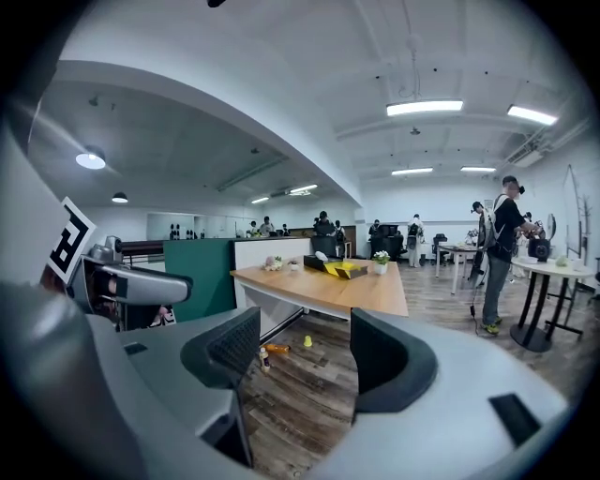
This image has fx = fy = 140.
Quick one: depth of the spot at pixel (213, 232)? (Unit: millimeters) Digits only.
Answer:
5439
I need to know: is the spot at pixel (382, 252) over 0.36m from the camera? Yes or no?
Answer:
Yes
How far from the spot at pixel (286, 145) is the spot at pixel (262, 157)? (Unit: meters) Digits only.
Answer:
2.597
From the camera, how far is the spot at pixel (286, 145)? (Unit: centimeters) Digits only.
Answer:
159.6
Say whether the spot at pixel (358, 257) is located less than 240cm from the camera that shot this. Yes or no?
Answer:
No
